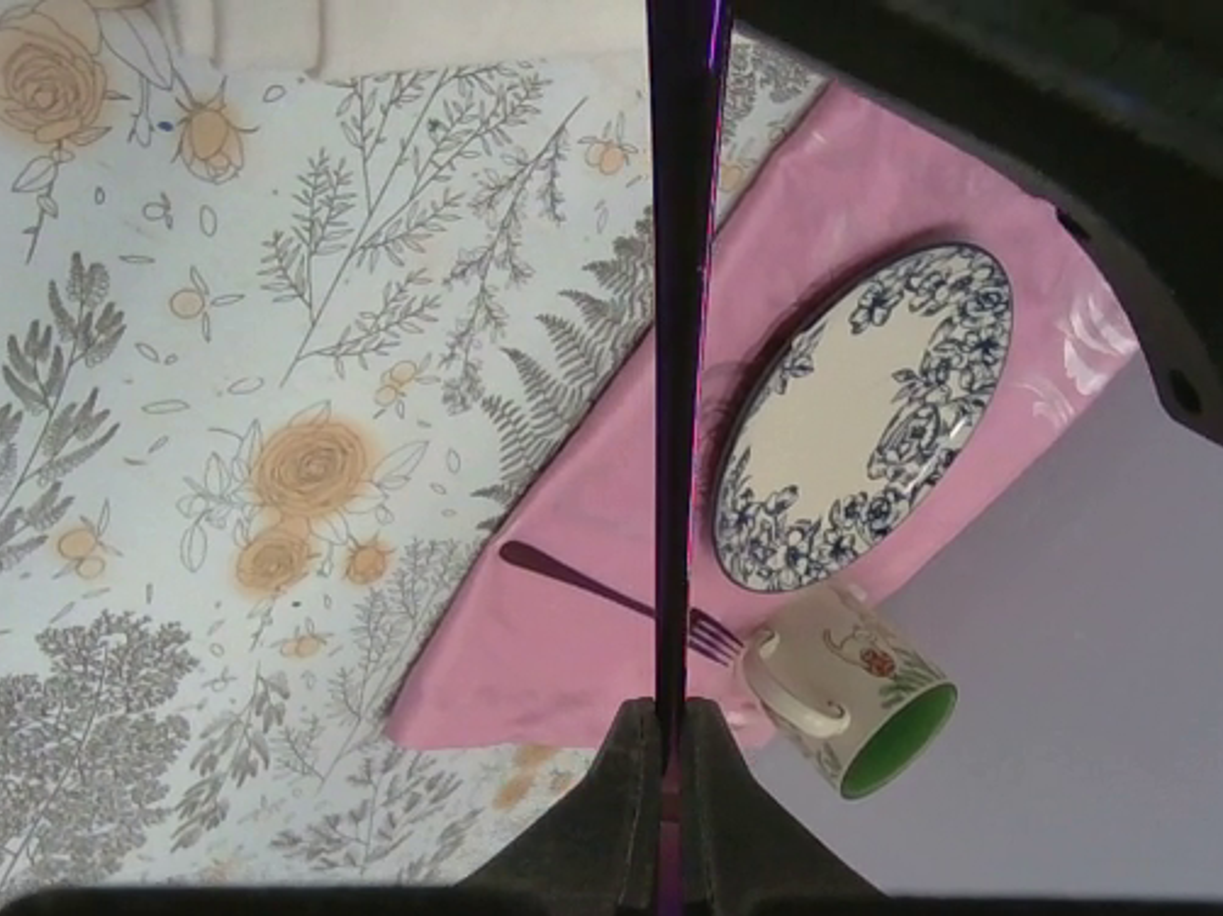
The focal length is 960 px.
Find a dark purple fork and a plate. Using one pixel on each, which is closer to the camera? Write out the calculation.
Dark purple fork: pixel (712, 639), depth ≈ 58.7 cm
Plate: pixel (858, 420), depth ≈ 53.0 cm
Comparison: 53.0 < 58.7
Answer: plate
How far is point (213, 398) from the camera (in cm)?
30.3
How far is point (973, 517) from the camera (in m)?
0.67
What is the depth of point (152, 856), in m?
0.42
